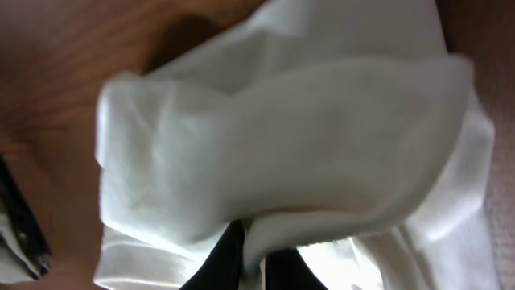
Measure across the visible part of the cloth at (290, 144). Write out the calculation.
Physical size ≈ 19.9 cm
Edge pixels: (97, 144), (491, 144)
Apparent size = 491 − 97 = 394 px
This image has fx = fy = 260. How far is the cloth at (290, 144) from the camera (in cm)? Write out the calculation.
Distance = focal length × physical size ÷ apparent size = 260 × 19.9 ÷ 394 = 13.1 cm
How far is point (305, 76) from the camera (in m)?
0.126
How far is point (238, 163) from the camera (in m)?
0.143
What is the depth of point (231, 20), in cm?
14.0
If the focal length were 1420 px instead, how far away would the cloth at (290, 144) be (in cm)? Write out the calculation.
Distance = focal length × physical size ÷ apparent size = 1420 × 19.9 ÷ 394 = 71.7 cm
